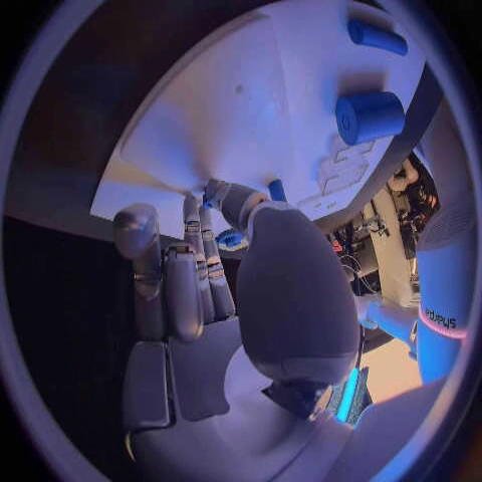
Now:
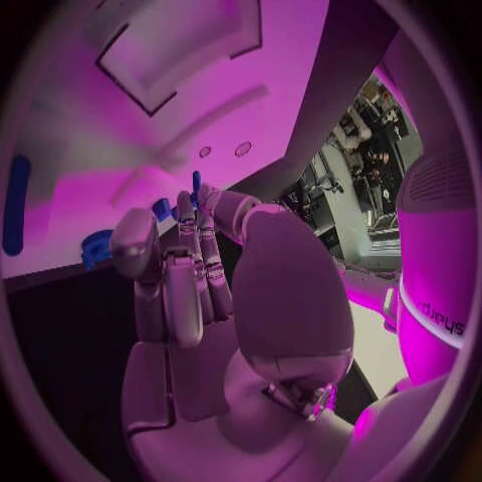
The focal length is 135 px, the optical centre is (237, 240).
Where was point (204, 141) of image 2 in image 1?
[320, 198]
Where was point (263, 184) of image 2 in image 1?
[327, 221]
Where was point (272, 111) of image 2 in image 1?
[349, 187]
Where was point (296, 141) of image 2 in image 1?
[356, 197]
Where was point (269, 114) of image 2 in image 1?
[348, 189]
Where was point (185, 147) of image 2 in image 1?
[313, 199]
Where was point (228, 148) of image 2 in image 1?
[326, 202]
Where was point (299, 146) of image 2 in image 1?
[357, 199]
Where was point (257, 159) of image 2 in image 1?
[333, 207]
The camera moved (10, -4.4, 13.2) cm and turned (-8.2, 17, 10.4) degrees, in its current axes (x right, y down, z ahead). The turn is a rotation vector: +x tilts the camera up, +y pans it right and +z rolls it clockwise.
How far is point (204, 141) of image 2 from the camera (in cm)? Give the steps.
In image 1: (320, 198)
Lens distortion: too large to triangulate
Estimated depth ≈ 10.9 cm
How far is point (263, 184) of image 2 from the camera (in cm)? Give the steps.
In image 1: (327, 221)
Lens distortion: too large to triangulate
Estimated depth ≈ 35.1 cm
